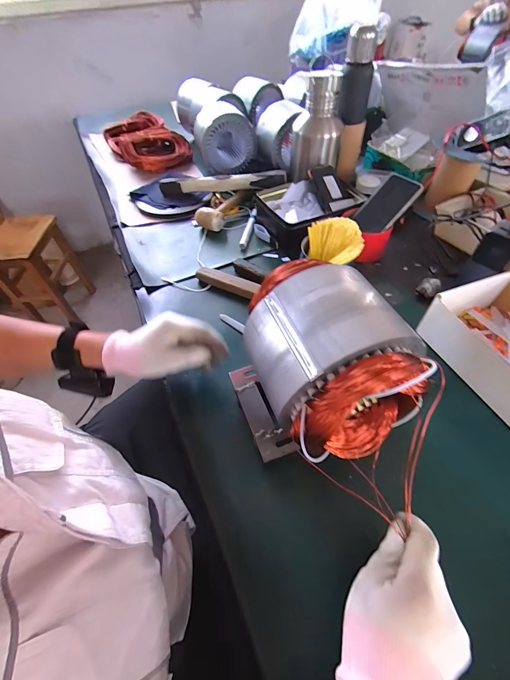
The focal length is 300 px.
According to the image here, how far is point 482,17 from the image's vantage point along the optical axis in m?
1.231

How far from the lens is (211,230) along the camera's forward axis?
68.5 cm

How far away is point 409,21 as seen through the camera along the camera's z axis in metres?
1.734

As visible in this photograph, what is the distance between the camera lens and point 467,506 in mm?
374

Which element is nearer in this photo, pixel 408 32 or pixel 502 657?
pixel 502 657

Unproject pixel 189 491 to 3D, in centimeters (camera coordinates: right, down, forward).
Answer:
(-10.2, 23.6, 46.4)

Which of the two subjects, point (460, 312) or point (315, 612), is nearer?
point (315, 612)

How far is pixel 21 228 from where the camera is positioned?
135.0cm

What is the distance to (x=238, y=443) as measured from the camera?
1.514 ft

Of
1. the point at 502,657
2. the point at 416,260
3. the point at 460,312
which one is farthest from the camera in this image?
the point at 416,260

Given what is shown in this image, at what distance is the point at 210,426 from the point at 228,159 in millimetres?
749

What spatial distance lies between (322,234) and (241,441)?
1.253 feet

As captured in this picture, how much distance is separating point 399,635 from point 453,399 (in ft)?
1.013

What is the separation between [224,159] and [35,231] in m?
0.994

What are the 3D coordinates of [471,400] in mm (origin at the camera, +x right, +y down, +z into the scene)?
(305, 86, 420)

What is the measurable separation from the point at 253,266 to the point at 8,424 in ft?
1.496

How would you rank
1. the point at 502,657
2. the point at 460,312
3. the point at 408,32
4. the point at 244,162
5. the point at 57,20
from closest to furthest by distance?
the point at 502,657 < the point at 460,312 < the point at 244,162 < the point at 57,20 < the point at 408,32

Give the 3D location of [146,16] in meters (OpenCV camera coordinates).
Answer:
(-0.455, -1.352, 1.249)

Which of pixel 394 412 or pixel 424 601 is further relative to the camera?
pixel 394 412

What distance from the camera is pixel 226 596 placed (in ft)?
1.307

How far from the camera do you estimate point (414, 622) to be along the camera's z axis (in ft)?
0.702

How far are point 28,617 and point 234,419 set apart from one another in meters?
0.304

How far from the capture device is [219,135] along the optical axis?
2.583ft
